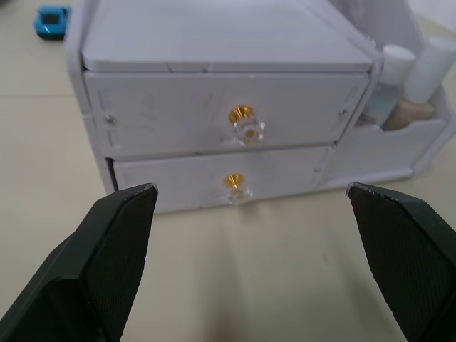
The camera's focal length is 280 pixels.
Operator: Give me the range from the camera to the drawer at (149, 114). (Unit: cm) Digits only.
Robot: 14
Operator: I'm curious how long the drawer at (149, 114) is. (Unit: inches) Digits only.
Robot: 6
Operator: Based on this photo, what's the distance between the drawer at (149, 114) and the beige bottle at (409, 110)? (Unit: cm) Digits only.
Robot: 21
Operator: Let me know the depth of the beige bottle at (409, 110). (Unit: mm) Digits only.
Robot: 229
